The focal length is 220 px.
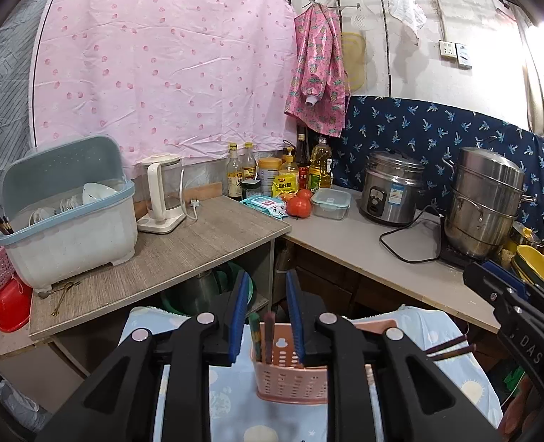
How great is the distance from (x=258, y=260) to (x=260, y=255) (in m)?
0.032

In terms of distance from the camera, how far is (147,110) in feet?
1.913

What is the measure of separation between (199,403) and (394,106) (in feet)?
3.744

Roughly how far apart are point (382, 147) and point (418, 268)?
659 mm

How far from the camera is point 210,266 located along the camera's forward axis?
0.514 m

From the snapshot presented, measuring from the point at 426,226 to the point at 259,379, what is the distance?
89.8 centimetres

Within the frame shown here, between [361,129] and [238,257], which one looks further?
[361,129]

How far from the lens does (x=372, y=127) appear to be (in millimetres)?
947

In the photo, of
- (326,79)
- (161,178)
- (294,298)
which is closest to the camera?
(294,298)

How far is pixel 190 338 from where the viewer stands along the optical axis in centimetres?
6.5

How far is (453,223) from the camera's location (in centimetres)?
54.0

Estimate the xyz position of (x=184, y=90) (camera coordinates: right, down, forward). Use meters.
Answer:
(-0.314, -0.476, 0.652)

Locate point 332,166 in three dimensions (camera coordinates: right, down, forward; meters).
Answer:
(0.360, -0.319, 1.244)

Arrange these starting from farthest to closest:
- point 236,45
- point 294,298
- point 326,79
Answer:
point 326,79 > point 236,45 > point 294,298

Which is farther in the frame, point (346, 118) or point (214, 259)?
point (346, 118)

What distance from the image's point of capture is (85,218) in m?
0.342

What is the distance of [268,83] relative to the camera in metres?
0.941

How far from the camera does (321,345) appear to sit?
6.7 cm

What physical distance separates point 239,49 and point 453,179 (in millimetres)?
985

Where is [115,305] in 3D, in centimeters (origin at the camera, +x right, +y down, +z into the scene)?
(-32.4, 17.7, 34.7)

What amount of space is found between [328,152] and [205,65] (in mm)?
649

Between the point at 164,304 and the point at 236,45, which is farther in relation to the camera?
the point at 236,45

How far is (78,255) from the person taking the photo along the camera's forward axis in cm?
35.4
